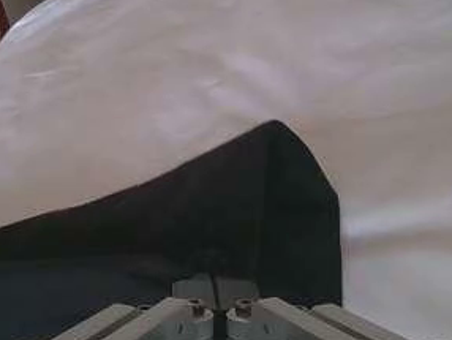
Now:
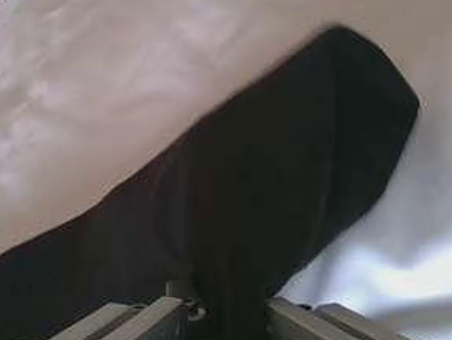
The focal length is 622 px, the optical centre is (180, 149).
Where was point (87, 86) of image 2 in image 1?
[53, 142]
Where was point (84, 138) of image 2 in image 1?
[35, 186]
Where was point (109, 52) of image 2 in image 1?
[82, 120]
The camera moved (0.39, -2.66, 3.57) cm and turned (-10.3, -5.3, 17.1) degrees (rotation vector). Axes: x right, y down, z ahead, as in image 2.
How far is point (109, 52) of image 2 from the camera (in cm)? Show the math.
In image 1: (82, 120)
Lens distortion: small
Corrected for the turn = (82, 120) rotated by (10.3, 5.3, -17.1) degrees = (117, 31)
Disparity in y = 31 - 52 = -21 px
Pixels from centre = 31 - 149 = -118 px
Depth = (focal length * move down - pixels from centre * move ahead) / disparity = (622 * (-2.66) - (-118) * 3.57) / (-21) = (-1654.52 - (-421.26)) / (-21) = -1233.26 / (-21) = 58.7 cm
